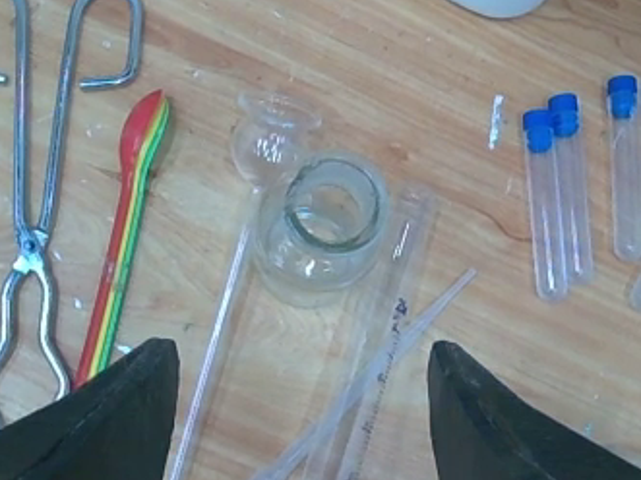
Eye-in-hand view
how far away is the surface at x=188, y=417 from the camera in this shot
No need to be exact. Write numbers in words. Twenty-nine centimetres.
Depth to the surface at x=62, y=138, please. No need to be exact. Write numbers in words. Thirty-one centimetres.
Between the surface at x=62, y=138 and the surface at x=181, y=390, how far is it? No need to be exact. Write numbers in words. Eleven centimetres.
The surface at x=566, y=62 vs the surface at x=181, y=390: is the first one nearer the camera? (yes/no) No.
What distance separates the surface at x=417, y=453 from the camera? No need to be exact. Write numbers in words. Thirty centimetres.
Order the surface at x=260, y=107 and the surface at x=159, y=430 by distance to the camera: which is closest? The surface at x=159, y=430.
